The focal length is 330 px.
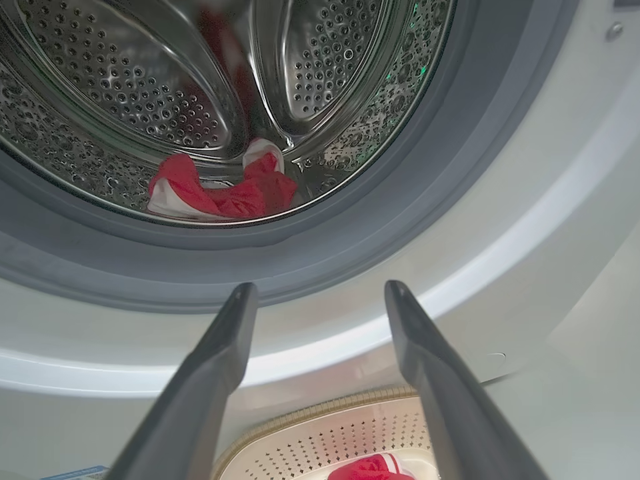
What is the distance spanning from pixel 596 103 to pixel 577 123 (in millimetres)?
12

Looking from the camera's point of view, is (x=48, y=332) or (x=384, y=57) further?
(x=384, y=57)

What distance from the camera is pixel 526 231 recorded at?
0.208 meters

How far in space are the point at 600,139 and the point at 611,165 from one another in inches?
0.65

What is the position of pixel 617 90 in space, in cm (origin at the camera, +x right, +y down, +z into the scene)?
(14.9, -7.5, 16.1)

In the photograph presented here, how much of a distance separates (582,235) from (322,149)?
33.3 cm

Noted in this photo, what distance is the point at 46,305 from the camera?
0.168 m

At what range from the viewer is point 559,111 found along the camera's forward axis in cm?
16.1

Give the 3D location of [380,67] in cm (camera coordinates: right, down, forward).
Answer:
(7.8, -22.4, 43.0)

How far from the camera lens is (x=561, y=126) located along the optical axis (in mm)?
167

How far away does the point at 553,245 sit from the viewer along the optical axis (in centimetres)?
21.3

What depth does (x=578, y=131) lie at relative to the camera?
173mm

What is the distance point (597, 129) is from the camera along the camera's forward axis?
173 mm

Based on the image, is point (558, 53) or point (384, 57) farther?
point (384, 57)

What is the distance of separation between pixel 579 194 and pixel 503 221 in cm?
4.4

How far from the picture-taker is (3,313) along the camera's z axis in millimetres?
163

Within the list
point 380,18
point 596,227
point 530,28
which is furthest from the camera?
point 380,18

